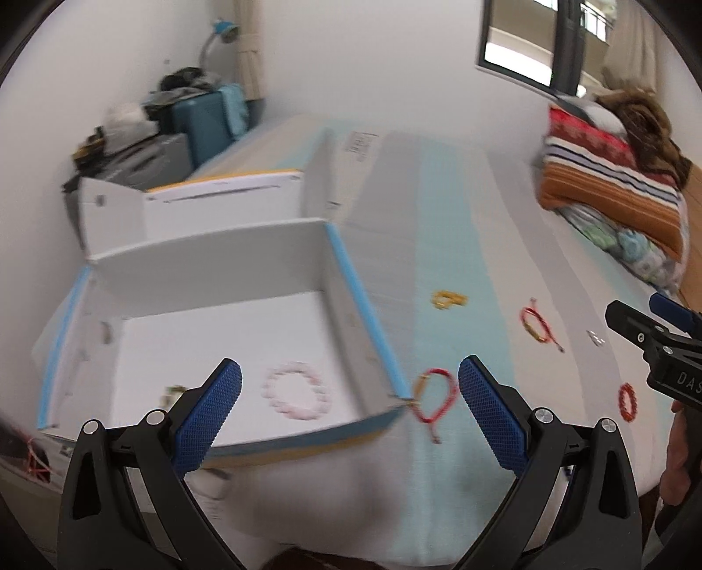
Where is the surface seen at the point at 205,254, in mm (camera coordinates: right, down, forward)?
(-174, -42, 293)

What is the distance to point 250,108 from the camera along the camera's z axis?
1.038 m

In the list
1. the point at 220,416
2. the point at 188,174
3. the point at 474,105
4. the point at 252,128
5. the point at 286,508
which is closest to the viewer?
the point at 220,416

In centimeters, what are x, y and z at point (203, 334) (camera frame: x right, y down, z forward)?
(-19.2, 6.1, 31.6)

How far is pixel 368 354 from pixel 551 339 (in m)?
0.341

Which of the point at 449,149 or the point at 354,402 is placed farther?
the point at 449,149

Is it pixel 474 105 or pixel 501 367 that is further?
pixel 474 105

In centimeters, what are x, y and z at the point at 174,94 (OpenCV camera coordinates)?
(-63.4, -70.7, 63.0)

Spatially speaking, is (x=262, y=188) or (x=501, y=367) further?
(x=262, y=188)

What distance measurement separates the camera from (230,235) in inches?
11.35

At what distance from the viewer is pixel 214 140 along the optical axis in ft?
2.755

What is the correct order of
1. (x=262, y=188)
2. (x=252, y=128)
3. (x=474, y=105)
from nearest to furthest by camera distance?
(x=262, y=188), (x=474, y=105), (x=252, y=128)

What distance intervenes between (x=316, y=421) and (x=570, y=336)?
445mm

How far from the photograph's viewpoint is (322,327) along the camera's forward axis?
345 millimetres

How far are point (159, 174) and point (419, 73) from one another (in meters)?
1.079

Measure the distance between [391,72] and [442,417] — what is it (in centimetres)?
123.5

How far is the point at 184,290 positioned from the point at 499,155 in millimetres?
1295

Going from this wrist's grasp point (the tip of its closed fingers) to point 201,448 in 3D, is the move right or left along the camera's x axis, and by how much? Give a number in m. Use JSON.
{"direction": "left", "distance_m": 0.049}

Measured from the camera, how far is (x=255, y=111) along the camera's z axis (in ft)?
3.530

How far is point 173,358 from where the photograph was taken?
0.285 meters

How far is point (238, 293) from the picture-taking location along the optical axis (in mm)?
350

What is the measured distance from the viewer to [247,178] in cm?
47.4

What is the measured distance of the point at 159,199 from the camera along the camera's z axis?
1.387ft

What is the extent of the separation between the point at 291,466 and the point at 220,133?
3.682 feet

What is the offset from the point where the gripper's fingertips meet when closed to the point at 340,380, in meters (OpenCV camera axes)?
(-0.009, 0.070, 0.166)

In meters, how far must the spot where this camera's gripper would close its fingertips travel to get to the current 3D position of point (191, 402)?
0.078

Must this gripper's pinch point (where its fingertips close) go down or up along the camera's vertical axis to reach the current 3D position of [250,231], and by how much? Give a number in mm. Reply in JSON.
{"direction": "up", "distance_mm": 101}
